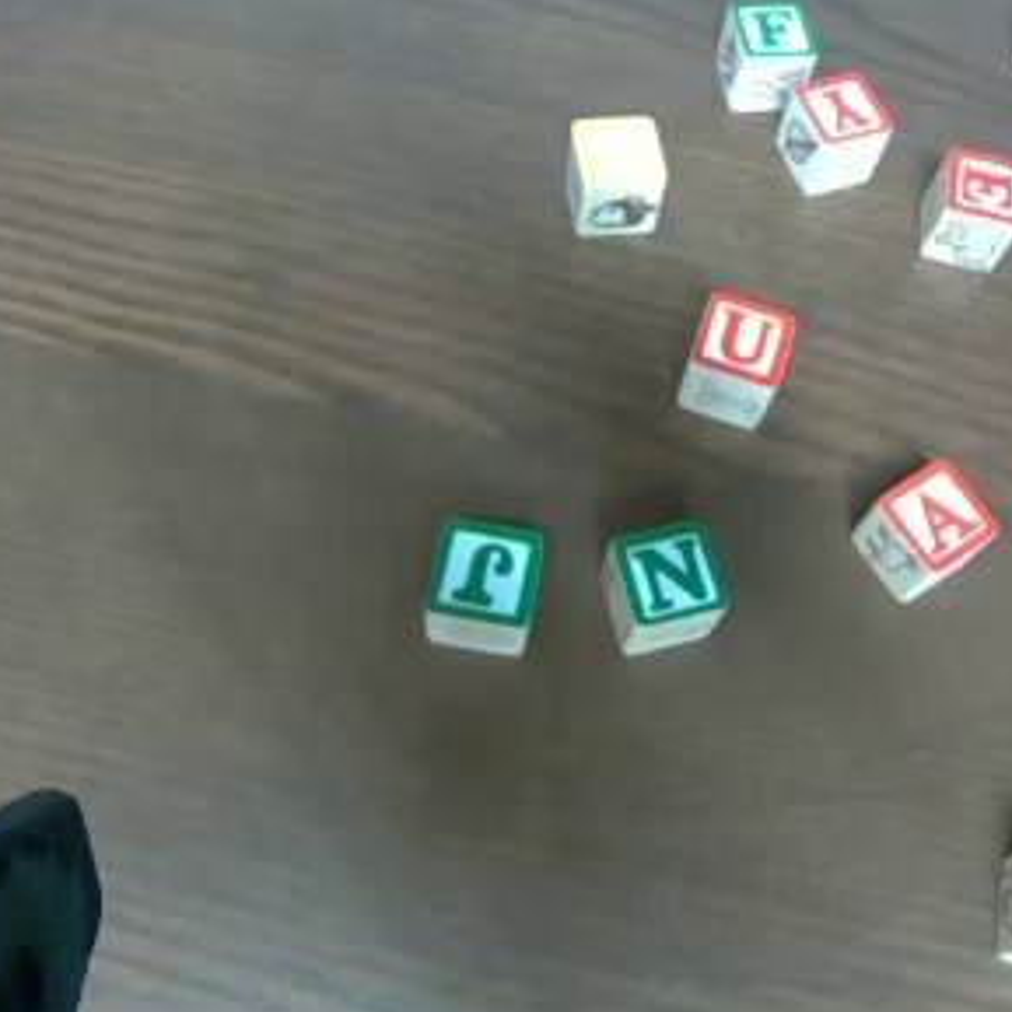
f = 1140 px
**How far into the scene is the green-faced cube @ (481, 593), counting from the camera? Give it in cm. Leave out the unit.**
32.6

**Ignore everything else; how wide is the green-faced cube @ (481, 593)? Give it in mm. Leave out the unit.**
30

